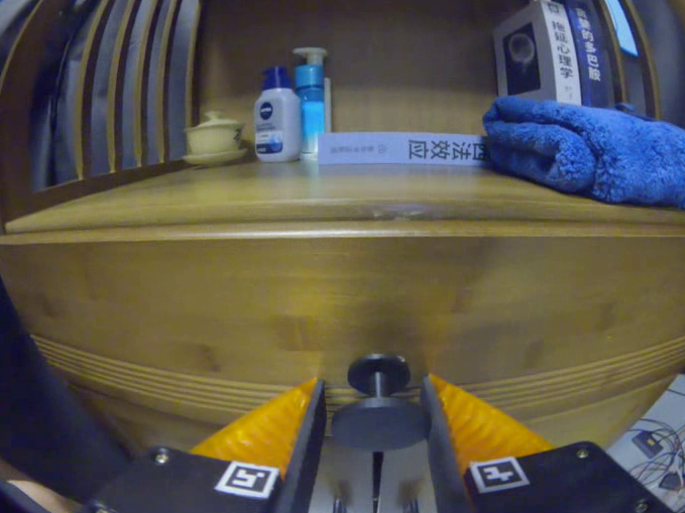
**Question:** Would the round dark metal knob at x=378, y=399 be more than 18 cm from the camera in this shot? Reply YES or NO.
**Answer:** NO.

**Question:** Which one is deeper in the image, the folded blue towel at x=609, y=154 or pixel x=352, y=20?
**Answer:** pixel x=352, y=20

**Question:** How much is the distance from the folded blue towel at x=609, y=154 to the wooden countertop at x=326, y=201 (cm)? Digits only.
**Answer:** 13.4

